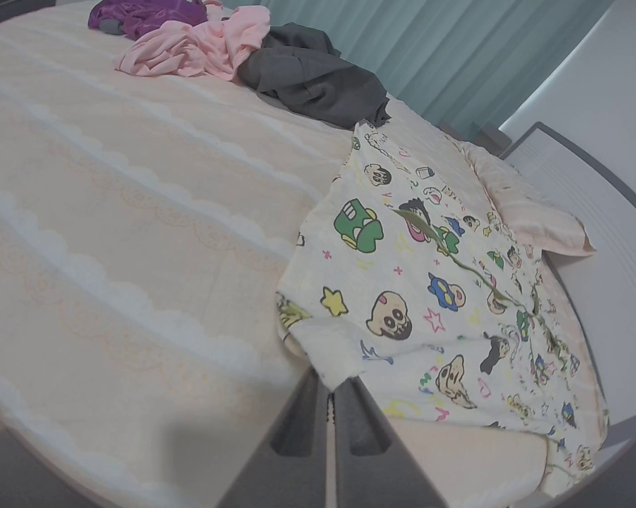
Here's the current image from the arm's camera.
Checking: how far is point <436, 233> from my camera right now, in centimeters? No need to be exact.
25 cm
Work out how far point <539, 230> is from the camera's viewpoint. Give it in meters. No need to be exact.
0.53 m
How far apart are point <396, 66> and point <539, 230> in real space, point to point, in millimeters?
1258 mm
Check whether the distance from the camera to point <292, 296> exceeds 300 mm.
No
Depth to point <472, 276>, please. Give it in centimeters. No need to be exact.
25 cm
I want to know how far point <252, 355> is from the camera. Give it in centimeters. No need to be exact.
11 cm
